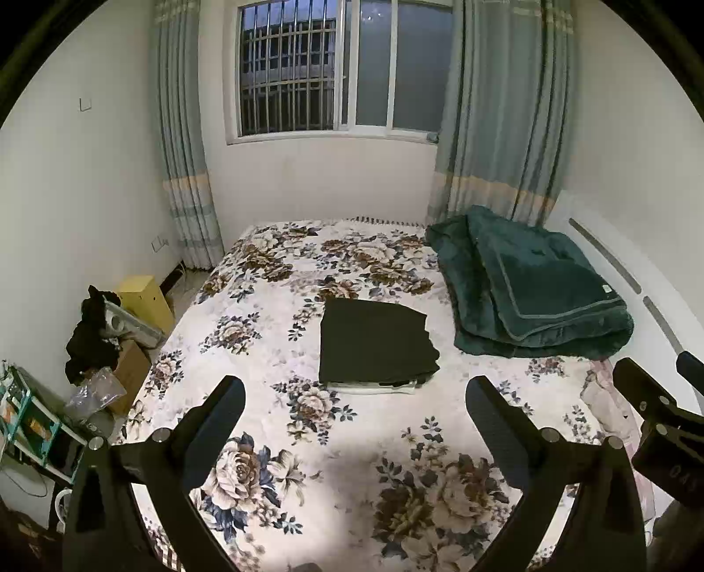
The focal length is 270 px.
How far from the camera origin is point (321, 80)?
4.265ft

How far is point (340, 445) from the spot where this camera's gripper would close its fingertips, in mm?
559

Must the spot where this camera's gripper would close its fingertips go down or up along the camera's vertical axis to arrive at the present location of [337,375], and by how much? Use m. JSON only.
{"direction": "down", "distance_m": 0.167}

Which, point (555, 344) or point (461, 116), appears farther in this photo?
point (461, 116)

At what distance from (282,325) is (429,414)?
547mm

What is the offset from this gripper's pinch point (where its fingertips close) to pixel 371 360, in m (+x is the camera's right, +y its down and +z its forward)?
(0.040, 0.134, 0.543)

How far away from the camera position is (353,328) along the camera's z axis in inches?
29.22

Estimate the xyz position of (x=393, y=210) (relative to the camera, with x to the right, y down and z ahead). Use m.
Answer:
(0.240, -0.535, 1.618)

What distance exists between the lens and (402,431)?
2.009 feet

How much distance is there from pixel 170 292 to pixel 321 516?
6.361 feet

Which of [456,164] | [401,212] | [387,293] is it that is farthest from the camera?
[401,212]

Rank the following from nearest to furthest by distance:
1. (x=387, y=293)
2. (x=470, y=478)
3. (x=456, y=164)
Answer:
(x=470, y=478), (x=387, y=293), (x=456, y=164)

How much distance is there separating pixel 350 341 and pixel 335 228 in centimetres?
87.1

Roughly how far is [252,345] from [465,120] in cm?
153.0

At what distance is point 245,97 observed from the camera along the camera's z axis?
1372 mm

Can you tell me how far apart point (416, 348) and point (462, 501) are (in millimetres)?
436

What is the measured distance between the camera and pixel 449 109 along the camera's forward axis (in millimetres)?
1154

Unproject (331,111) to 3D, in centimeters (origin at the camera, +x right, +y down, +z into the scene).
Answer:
(-15.5, -119.4, 143.2)

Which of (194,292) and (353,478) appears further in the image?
(194,292)

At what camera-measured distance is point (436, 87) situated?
120.9 centimetres

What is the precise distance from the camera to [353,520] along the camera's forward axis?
0.430 metres

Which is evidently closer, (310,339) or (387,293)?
(310,339)

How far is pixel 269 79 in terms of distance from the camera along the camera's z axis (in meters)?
1.296

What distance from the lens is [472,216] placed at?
1109 mm

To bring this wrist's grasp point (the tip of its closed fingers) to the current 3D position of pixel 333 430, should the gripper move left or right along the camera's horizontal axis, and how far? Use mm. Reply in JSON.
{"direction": "left", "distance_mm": 55}

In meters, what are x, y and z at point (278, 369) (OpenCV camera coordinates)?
(-0.227, 0.221, 0.740)

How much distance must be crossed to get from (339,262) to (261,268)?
35.0 centimetres
